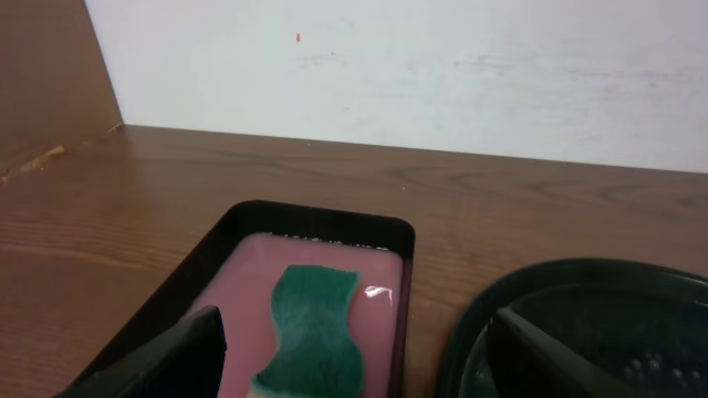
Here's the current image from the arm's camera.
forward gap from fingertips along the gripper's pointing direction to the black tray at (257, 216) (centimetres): 26
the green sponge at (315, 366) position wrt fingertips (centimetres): left 3, down 13, forward 9
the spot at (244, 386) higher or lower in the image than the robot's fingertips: lower
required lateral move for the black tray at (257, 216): left
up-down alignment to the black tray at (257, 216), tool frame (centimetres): down 11
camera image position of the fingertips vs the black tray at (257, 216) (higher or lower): lower
